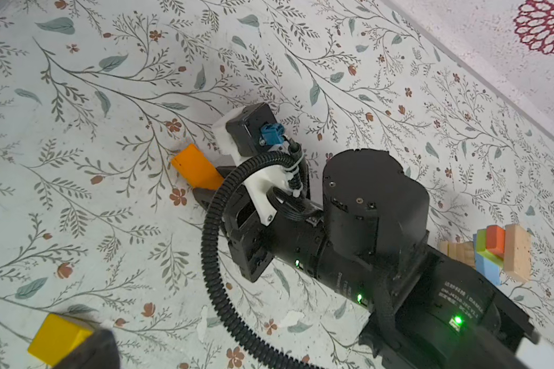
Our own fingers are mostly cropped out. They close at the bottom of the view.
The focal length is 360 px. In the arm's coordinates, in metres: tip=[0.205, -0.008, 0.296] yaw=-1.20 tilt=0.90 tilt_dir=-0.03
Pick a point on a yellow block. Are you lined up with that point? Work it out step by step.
Yellow block: at (62, 335)
Spot straight below the gripper: (154, 301)
Offset right in the image ≈ -0.070 m
Offset up in the image ≈ -0.021 m
Image right, in the arm's axes = (cos(yaw), sin(yaw)) = (cos(-1.20), sin(-1.20)) = (0.362, -0.932)
Image up, in the arm's axes = (-sin(yaw), cos(yaw)) = (0.932, 0.362)
Move = offset right × image right + offset up × image up = -0.070 × (0.362, -0.932) + (-0.021) × (0.932, 0.362) = (-0.045, 0.058) m
Goal = tip + move = (0.205, -0.008) + (-0.045, 0.058) = (0.160, 0.050) m
Distance to move = √((-0.045)² + 0.058²) = 0.073 m
Lined up (within 0.02 m)? 0.073 ≥ 0.02, so no
